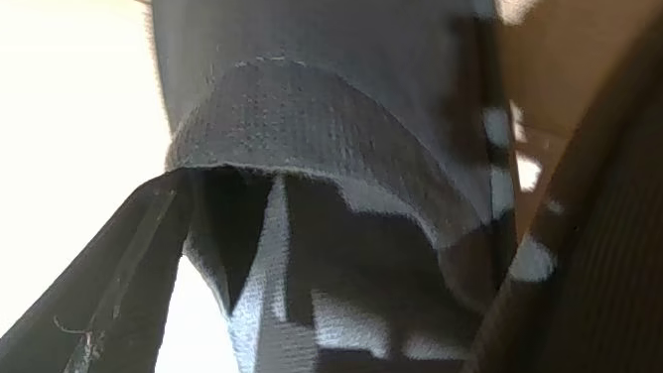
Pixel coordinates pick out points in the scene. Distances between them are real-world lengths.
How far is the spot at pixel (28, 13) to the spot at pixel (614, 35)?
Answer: About 0.196 m.
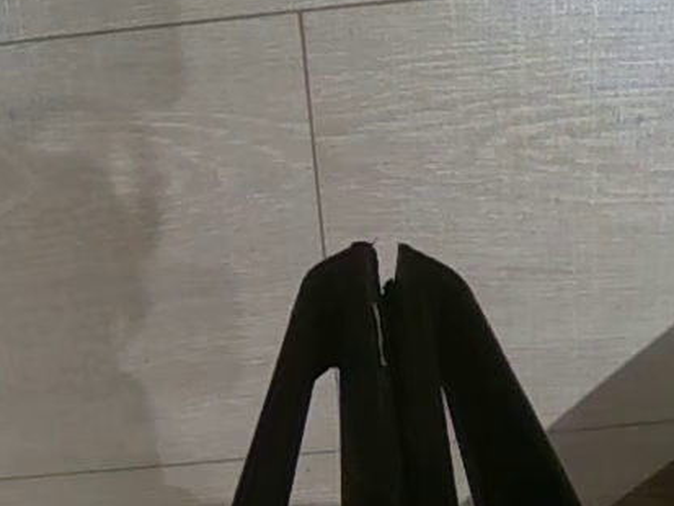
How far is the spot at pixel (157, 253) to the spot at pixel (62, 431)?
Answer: About 0.099 m.
